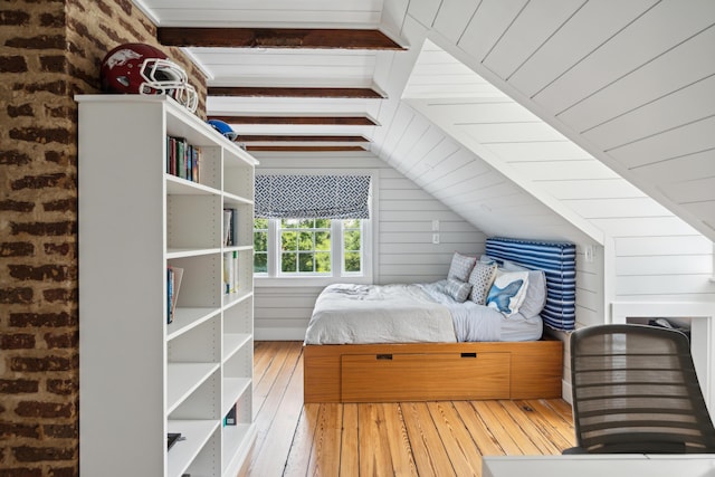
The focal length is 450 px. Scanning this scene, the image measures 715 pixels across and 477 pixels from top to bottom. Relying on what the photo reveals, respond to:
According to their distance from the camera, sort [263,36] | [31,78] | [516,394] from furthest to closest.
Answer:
1. [516,394]
2. [263,36]
3. [31,78]

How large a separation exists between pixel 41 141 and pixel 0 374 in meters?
0.82

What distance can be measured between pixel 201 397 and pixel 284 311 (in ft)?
9.91

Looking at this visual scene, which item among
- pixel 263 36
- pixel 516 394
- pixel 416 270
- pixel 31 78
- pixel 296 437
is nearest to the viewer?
pixel 31 78

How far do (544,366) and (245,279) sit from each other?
2362mm

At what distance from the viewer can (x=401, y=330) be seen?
136 inches

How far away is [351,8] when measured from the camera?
2002mm

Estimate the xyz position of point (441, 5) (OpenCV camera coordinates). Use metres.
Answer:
(0.31, -0.87, 1.68)

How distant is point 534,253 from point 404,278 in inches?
69.1

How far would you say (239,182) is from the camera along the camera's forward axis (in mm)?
2842

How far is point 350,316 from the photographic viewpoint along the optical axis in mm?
3455

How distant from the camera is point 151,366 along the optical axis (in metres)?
1.57

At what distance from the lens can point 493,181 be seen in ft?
10.7

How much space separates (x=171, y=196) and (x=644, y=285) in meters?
2.89

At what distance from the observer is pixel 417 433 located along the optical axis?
9.44ft

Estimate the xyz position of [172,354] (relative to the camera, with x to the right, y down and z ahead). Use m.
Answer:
(-0.92, 0.58, 2.23)

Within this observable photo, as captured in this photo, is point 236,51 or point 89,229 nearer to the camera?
point 89,229

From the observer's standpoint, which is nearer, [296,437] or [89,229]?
[89,229]

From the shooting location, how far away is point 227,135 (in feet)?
8.38

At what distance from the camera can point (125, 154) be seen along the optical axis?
1.56 metres

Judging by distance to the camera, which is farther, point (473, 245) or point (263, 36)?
point (473, 245)

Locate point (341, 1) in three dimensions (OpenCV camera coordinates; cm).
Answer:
(-7, -102, 194)

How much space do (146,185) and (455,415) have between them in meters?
2.58
